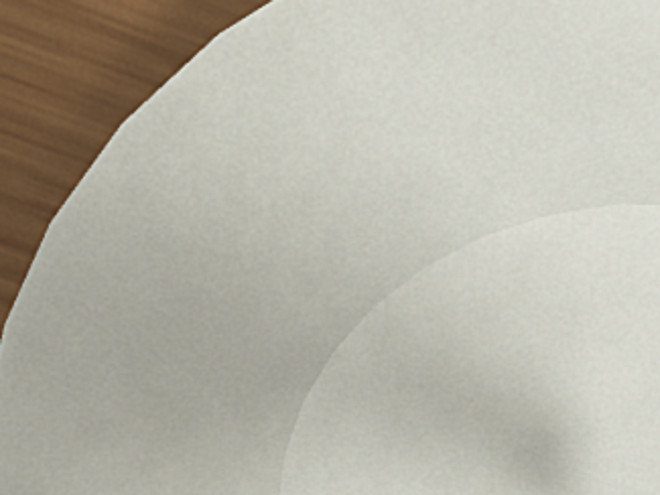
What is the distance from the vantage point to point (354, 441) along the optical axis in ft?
0.541

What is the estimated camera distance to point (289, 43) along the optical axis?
0.430 feet

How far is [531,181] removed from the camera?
0.144 meters

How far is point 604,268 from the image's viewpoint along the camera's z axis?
14.9 cm

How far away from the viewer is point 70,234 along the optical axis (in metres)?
0.144

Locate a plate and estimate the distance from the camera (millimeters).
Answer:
(571,354), 154 millimeters

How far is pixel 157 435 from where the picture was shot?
0.161m

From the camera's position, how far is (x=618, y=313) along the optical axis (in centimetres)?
15.1

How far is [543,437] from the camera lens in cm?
16.0
